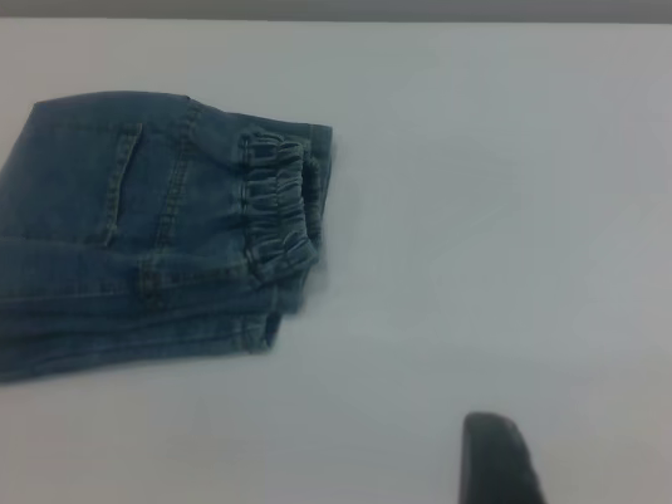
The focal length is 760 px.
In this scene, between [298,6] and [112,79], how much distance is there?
8.16 inches

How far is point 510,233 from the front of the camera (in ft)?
1.797

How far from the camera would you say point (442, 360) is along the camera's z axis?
1.589 ft

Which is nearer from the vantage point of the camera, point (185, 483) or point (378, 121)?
point (185, 483)

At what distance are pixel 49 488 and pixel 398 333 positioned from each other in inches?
9.08

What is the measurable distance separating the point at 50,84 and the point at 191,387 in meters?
0.371

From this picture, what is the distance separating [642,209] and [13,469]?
45.1cm

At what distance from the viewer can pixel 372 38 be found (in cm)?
71.6

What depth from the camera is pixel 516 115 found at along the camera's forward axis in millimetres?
628

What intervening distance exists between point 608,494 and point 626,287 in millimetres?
147

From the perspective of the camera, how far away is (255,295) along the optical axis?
518 mm

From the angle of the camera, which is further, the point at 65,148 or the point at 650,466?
the point at 65,148

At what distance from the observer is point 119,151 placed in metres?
0.623

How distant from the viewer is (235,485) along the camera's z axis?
441 millimetres

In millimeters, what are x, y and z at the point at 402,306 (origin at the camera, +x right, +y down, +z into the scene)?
(45, 37, 514)

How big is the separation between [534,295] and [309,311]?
0.151 metres

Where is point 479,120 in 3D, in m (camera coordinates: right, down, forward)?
(0.117, -0.108, 0.628)

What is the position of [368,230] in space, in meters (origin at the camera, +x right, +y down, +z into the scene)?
(0.024, -0.016, 0.560)

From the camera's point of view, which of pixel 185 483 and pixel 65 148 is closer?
pixel 185 483

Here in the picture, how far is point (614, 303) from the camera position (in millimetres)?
500

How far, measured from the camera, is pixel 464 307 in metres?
0.509
